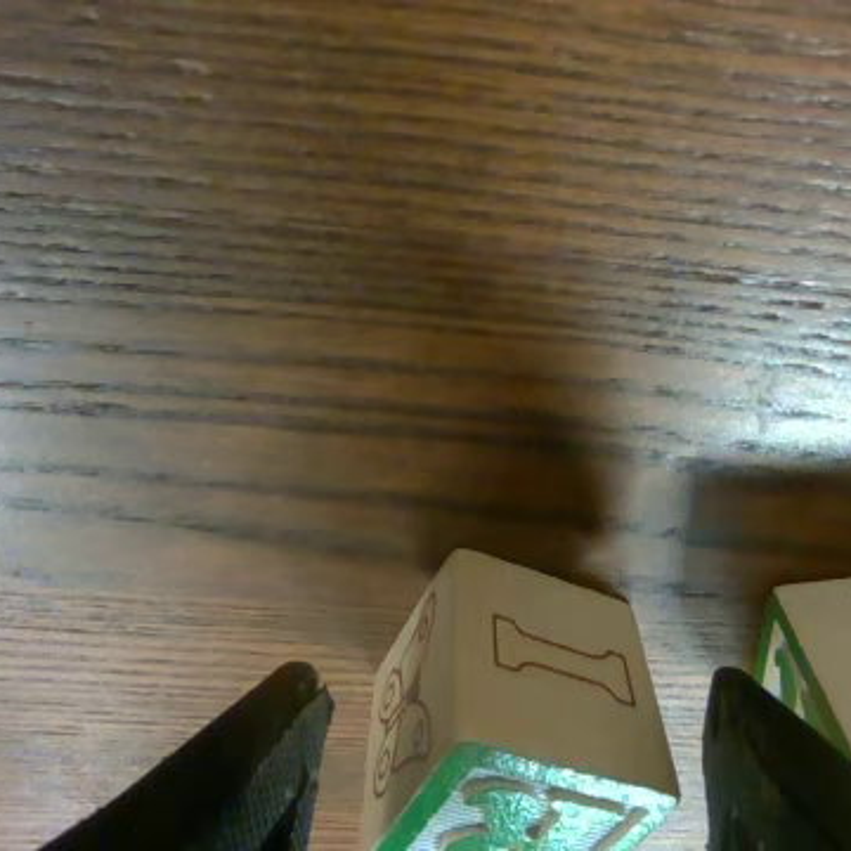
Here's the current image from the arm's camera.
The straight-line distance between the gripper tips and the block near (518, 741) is 1.5cm.
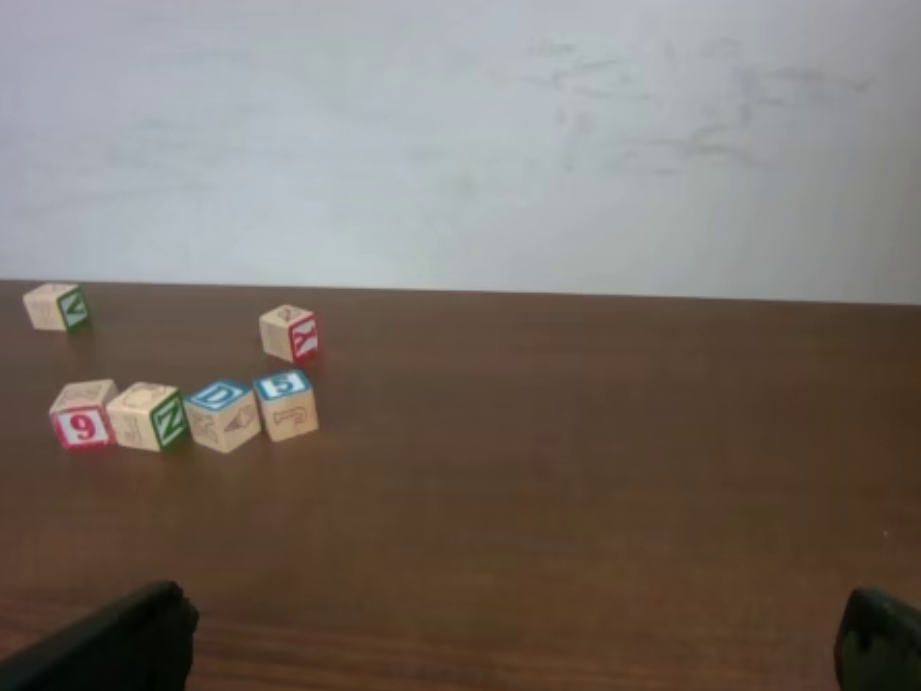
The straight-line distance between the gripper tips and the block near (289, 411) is 35.2cm.
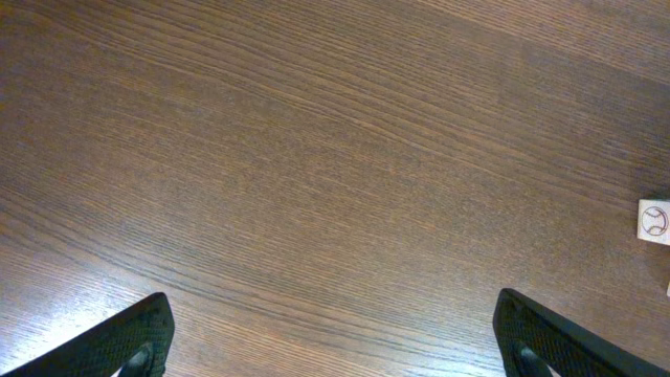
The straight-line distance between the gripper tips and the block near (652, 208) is 28.0cm.
